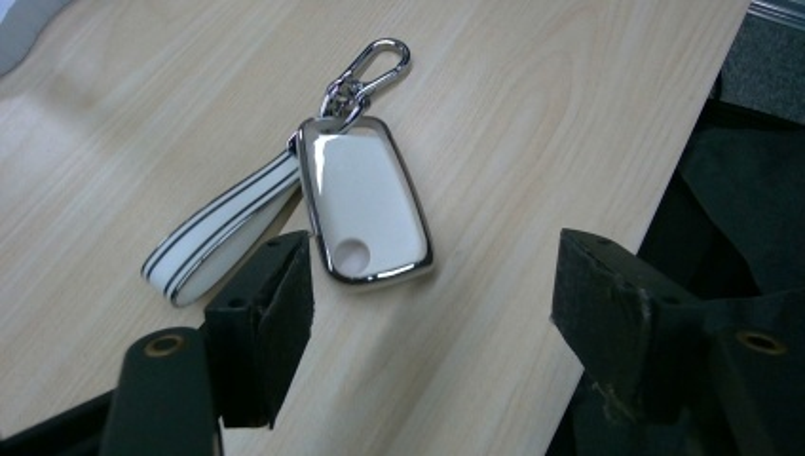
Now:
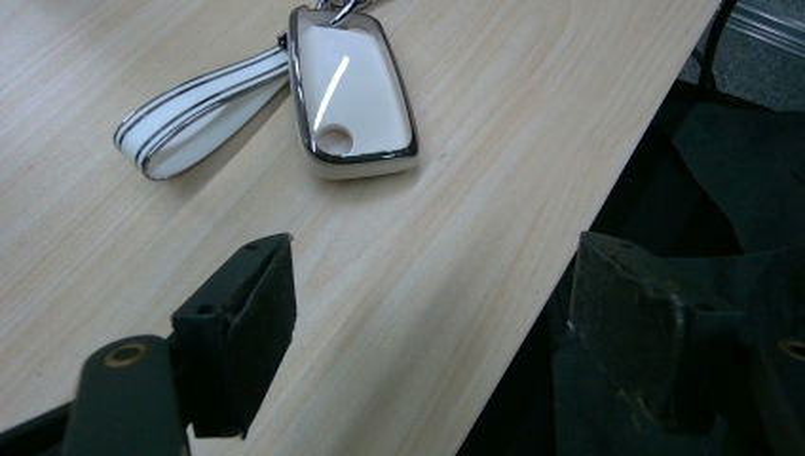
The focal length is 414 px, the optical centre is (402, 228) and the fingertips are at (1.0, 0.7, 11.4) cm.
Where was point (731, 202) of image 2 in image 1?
[745, 238]
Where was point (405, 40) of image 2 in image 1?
[410, 131]
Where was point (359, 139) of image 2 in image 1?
[376, 251]
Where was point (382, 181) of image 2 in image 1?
[401, 286]
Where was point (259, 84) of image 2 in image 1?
[273, 196]
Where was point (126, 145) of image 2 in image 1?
[154, 278]
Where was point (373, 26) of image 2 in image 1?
[378, 126]
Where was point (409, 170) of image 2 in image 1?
[426, 274]
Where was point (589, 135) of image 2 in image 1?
[601, 220]
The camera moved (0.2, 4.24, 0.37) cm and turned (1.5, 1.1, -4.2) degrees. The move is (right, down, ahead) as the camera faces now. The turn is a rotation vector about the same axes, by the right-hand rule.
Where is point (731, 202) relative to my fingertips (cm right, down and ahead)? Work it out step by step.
In image 1: (745, 238)
Lens distortion: small
Without the rotation = (745, 238) rotated by (-1.5, -1.1, 4.2) degrees = (730, 273)
Shift in y = 273 - 202 = 71 px
Pixels from centre = 273 - 228 = 45 px
Depth = (focal length * move down - pixels from centre * move ahead) / shift = (414 * 4.24 - 45 * 0.37) / 71 = (1755.36 - 16.65) / 71 = 1738.71 / 71 = 24.5 cm
Right of the camera ≈ 19.7 cm
Down from the camera ≈ -1.6 cm
Offset = (right, down, depth) - fingertips = (19.7, -1.6, 24.5) - (1.0, 0.7, 11.4) = (18.7, -2.3, 13.1) cm
Between the fingers? no
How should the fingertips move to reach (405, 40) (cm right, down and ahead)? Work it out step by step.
In image 1: (410, 131)
Lens distortion: small
Without the rotation = (410, 131) rotated by (-1.5, -1.1, 4.2) degrees = (409, 143)
Shift in y = 143 - 40 = 103 px
Pixels from centre = 143 - 228 = -85 px
Depth = (focal length * move down - pixels from centre * move ahead) / shift = (414 * 4.24 - (-85) * 0.37) / 103 = (1755.36 - (-31.45)) / 103 = 1786.81 / 103 = 17.3 cm
Right of the camera = (x - centre x) * depth / focal length = (405 - 402) * 17.3 / 414 = 0.1 cm
Down from the camera = (y - centre y) * depth / focal length = (40 - 228) * 17.3 / 414 = -7.9 cm
Offset = (right, down, depth) - fingertips = (0.1, -7.9, 17.3) - (1.0, 0.7, 11.4) = (-0.9, -8.6, 5.9) cm
Between the fingers? no
